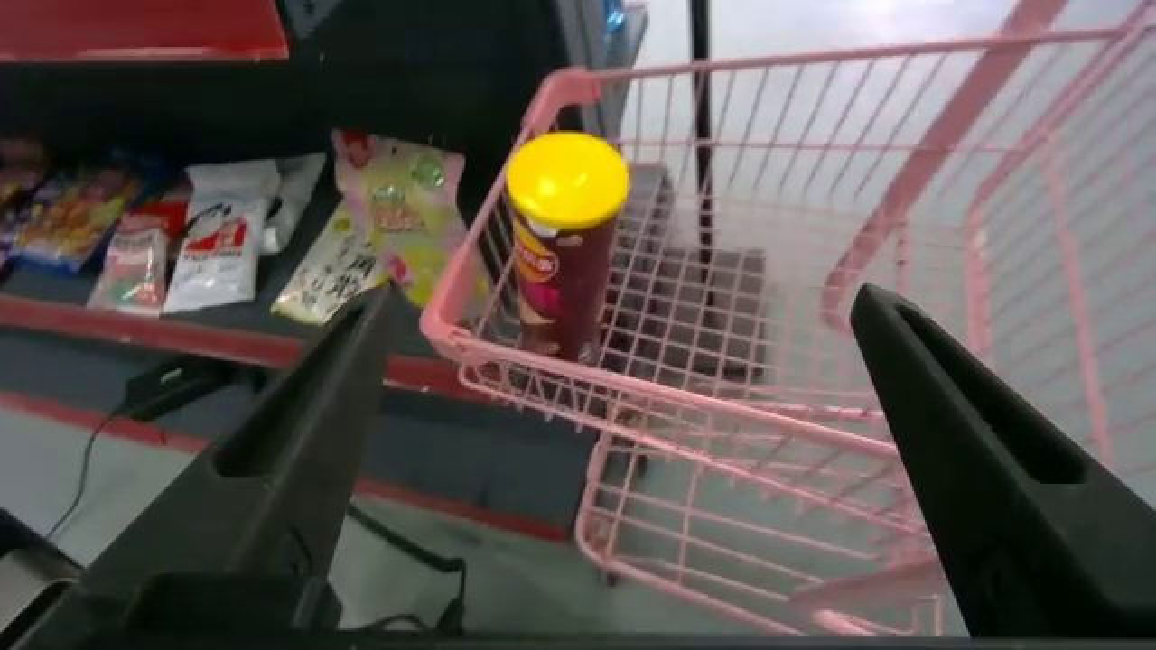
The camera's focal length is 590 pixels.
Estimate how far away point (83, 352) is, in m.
1.30
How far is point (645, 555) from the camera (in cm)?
89.3
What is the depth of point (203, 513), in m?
0.07
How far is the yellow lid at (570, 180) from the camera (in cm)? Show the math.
Actual span ≈ 6.7 cm
Opposite edges: (506, 180), (627, 180)
Span in pixels = 627 − 506 = 121 px
Distance = focal length × actual span / span in pixels = 590 × 6.7 / 121 = 32.7 cm
